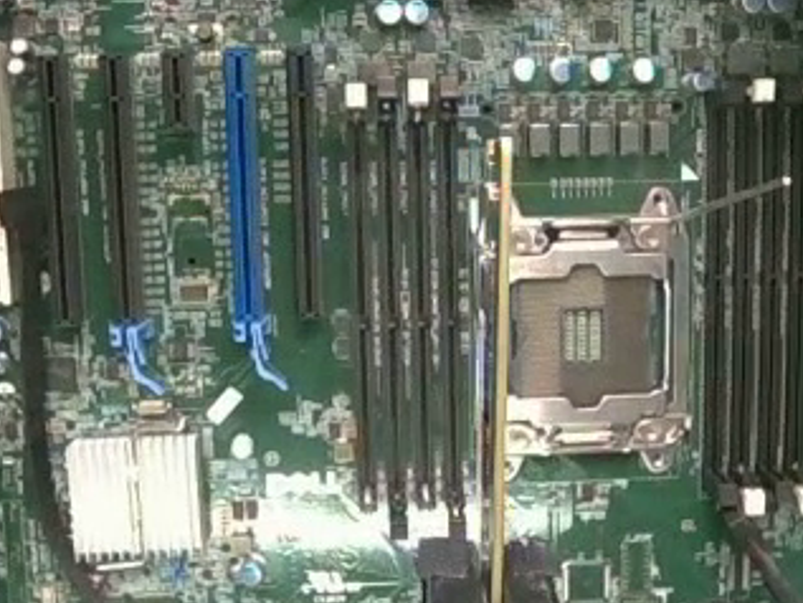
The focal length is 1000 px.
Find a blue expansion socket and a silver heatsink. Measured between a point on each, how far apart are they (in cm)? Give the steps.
Blue expansion socket: at (239, 196), depth ≈ 33.7 cm
Silver heatsink: at (138, 497), depth ≈ 34.8 cm
Difference across the image ≈ 11.1 cm
Depth difference = 34.8 − 33.7 = 1.1 cm
Total distance = √(difference across the image² + depth difference²) = √(11.1² + 1.1²) = 11.2 cm
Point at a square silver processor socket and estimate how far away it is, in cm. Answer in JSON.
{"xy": [586, 340], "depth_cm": 35.8}
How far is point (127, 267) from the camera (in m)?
0.339
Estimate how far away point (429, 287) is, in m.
0.352
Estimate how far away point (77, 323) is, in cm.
34.2
